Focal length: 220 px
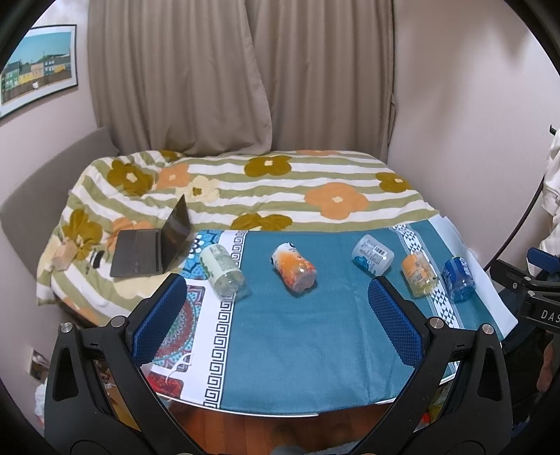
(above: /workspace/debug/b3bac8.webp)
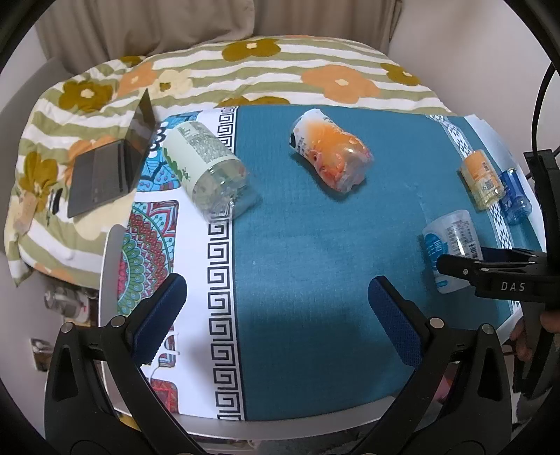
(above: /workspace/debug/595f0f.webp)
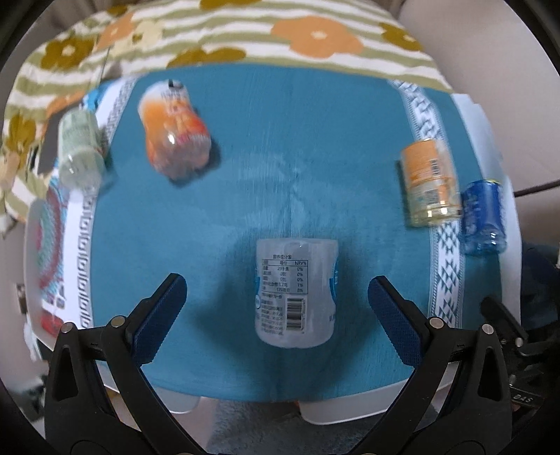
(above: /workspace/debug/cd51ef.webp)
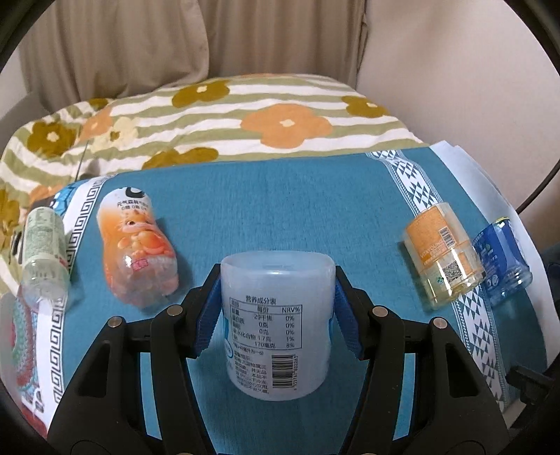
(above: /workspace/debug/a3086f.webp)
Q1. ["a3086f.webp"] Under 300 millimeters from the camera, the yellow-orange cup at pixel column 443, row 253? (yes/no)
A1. Yes

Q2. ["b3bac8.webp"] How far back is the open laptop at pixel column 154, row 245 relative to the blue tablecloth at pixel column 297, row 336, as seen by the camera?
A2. That's about 446 millimeters.

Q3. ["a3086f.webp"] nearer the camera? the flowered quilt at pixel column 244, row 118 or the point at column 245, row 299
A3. I'd say the point at column 245, row 299.

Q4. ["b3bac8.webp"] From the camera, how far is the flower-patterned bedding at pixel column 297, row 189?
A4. 1029 millimeters from the camera.

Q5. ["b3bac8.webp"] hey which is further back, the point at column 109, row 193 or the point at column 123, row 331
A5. It would be the point at column 109, row 193.

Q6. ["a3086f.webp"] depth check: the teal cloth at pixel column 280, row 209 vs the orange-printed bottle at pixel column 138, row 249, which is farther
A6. The farther one is the teal cloth.

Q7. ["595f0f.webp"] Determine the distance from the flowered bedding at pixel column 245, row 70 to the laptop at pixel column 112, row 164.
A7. Around 587 millimeters, point to point.

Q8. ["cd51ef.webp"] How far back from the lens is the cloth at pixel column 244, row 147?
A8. 210 millimeters, roughly.

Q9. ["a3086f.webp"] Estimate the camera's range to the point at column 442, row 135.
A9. It's 658 millimeters away.

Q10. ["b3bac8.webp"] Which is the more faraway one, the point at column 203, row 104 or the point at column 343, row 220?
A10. The point at column 203, row 104 is deeper.

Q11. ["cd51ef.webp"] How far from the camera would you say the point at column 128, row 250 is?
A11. Around 183 millimeters.

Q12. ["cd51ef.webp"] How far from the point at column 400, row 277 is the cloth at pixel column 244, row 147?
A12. ~211 millimeters

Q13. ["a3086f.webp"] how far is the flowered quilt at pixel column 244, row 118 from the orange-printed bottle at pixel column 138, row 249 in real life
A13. Somewhere around 654 millimeters.

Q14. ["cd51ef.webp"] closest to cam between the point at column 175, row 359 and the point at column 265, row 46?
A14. That would be the point at column 175, row 359.

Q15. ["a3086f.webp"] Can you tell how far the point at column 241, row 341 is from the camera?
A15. It's 83 millimeters away.

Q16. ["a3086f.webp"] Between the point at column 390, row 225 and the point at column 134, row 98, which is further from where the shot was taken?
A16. Farther: the point at column 134, row 98

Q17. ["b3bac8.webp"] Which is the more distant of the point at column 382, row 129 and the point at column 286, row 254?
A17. The point at column 382, row 129 is deeper.

